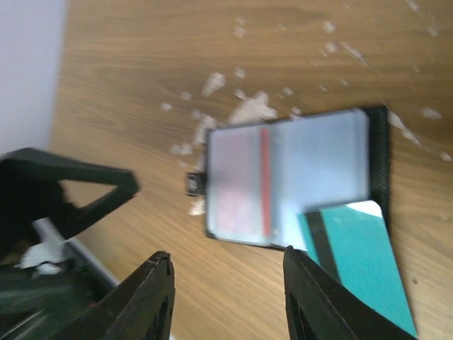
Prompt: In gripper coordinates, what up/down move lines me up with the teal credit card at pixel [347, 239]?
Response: 4.6 centimetres down.

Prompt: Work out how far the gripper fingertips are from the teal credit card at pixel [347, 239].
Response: About 11.2 centimetres.

